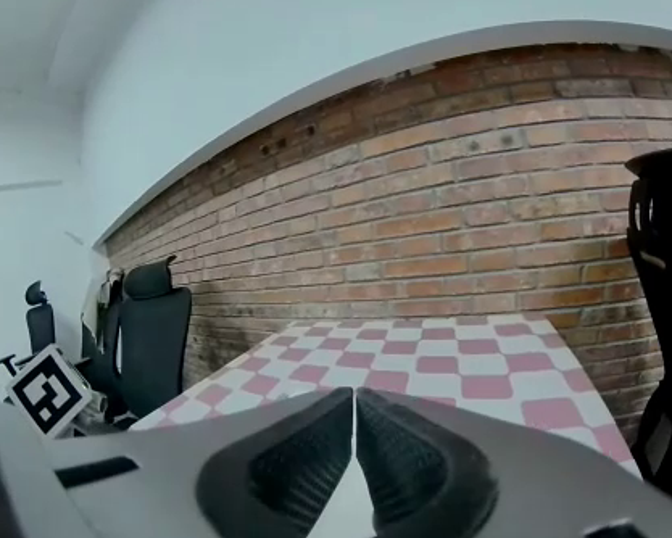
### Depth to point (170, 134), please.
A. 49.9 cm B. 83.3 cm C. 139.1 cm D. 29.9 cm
B. 83.3 cm

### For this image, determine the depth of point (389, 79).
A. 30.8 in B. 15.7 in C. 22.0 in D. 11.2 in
C. 22.0 in

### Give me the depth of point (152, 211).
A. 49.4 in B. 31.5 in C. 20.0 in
A. 49.4 in

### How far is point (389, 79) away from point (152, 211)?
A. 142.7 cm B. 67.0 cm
A. 142.7 cm

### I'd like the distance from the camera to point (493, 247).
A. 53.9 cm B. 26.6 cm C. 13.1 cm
A. 53.9 cm

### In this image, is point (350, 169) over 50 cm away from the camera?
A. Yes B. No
A. Yes

